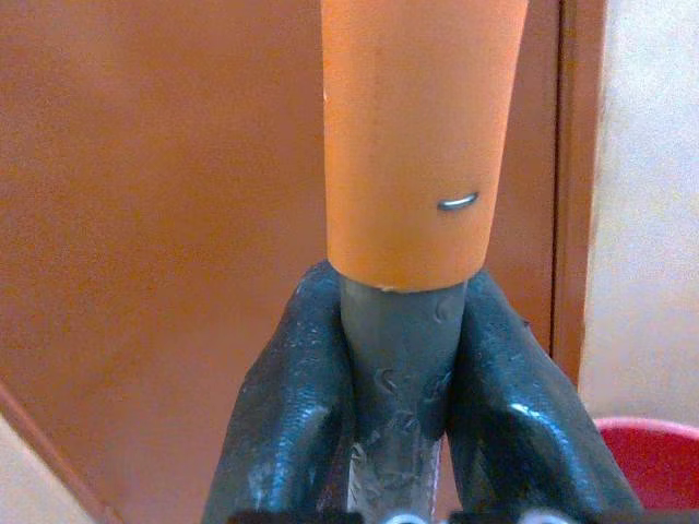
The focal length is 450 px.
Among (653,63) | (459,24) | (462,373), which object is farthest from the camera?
(653,63)

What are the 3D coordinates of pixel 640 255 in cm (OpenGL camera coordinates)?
(35.5, 1.0, -54.9)

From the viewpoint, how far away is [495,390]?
63 millimetres

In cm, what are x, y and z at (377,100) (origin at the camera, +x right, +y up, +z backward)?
(0.3, 1.9, -5.3)

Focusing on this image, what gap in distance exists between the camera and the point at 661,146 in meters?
0.481

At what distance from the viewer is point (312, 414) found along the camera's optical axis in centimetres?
6.0

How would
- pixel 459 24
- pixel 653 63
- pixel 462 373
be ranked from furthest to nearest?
pixel 653 63 > pixel 462 373 > pixel 459 24

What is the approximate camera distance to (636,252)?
547mm

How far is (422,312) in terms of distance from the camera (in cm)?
6.2

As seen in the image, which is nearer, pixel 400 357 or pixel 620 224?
pixel 400 357

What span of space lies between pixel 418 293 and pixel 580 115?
0.488 metres

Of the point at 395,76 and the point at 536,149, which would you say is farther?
the point at 536,149

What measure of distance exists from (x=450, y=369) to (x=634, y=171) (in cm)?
53.1

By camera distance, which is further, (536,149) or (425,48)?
(536,149)

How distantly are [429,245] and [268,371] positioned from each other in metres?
0.030

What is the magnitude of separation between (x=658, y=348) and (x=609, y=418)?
13.8 cm

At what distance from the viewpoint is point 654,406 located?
0.685 metres

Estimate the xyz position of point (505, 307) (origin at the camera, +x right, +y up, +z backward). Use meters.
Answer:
(0.025, -0.007, -0.074)

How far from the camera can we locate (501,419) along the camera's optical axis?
61mm

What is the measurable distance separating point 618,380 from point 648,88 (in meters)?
0.416

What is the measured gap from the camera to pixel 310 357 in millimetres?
66

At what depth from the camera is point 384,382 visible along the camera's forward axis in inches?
2.73
